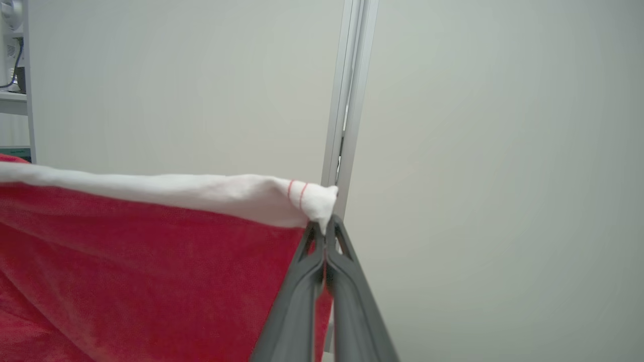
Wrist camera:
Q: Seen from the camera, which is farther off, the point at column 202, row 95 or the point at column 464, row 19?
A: point at column 202, row 95
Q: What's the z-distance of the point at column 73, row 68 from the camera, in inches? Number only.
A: 27.5
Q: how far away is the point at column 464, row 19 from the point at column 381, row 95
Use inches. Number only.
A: 8.6
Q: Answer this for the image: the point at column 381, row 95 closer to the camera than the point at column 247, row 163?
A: yep
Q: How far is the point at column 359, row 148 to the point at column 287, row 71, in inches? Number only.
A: 10.0
